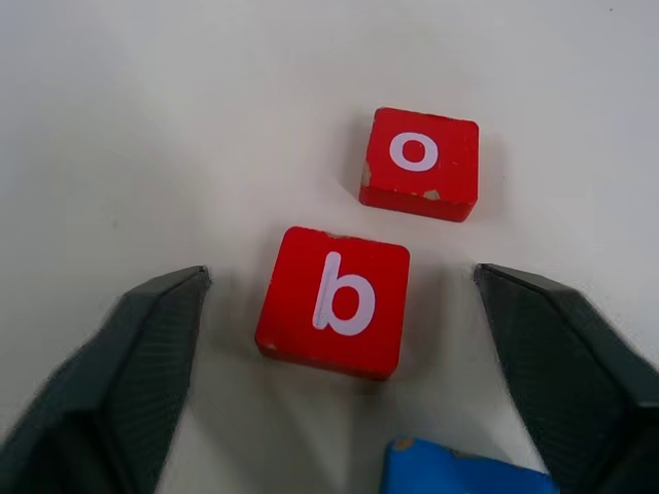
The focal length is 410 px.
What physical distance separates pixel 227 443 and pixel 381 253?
0.176 ft

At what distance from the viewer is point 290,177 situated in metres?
0.117

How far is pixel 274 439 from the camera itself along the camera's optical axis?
8.6cm

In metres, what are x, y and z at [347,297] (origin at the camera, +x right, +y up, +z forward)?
(0.005, -0.012, 0.092)

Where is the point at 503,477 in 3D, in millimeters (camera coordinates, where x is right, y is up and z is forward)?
(33, -43, 74)

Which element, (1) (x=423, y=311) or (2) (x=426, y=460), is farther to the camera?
(1) (x=423, y=311)

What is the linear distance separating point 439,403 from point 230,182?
0.080 metres

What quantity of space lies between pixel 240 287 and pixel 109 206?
4.7 centimetres

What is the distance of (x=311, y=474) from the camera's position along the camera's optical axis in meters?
0.083

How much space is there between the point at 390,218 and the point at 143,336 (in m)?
0.070

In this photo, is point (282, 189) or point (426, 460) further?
point (282, 189)

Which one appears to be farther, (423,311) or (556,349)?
(423,311)

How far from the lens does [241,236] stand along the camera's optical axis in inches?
4.28

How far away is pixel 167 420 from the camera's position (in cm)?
7.6

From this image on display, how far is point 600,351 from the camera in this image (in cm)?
6.2

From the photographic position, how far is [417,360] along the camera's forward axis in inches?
3.73

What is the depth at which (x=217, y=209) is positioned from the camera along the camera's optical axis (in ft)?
0.371

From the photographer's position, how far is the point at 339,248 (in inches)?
3.86

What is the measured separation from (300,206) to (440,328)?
0.160 ft

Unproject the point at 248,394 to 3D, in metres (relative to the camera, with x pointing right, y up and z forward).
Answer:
(-0.017, -0.033, 0.090)

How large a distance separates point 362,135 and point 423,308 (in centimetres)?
5.6
